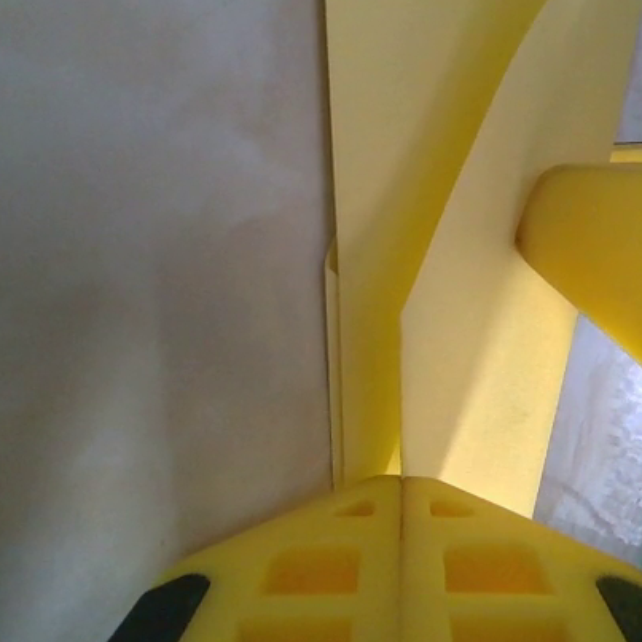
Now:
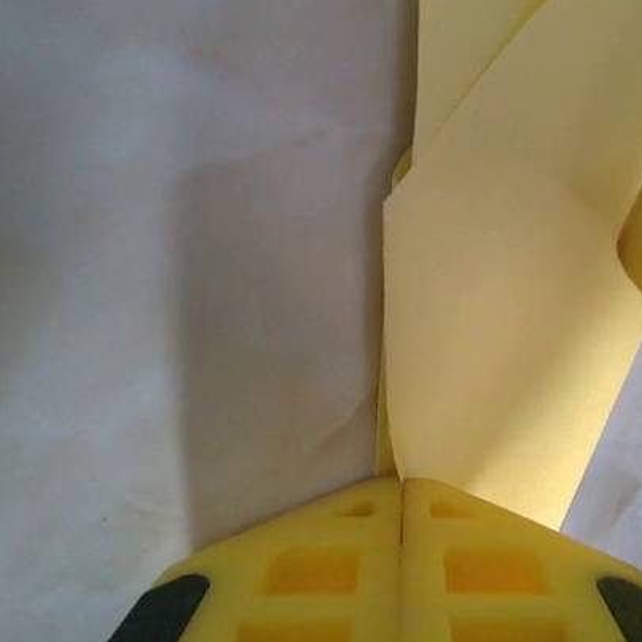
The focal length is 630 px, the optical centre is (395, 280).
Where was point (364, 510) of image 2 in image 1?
on the gripper
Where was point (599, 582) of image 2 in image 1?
on the gripper
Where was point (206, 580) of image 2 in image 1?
on the gripper
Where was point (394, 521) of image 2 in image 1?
on the gripper
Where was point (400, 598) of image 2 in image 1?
on the gripper
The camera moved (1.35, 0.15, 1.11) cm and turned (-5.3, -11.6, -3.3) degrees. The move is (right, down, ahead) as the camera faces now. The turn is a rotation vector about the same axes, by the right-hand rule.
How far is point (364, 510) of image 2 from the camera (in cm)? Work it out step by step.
In image 1: it moves with the camera, so can't triangulate
Depth ≈ 8.1 cm
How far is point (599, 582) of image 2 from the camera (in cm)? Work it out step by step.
In image 1: it moves with the camera, so can't triangulate
Depth ≈ 6.3 cm
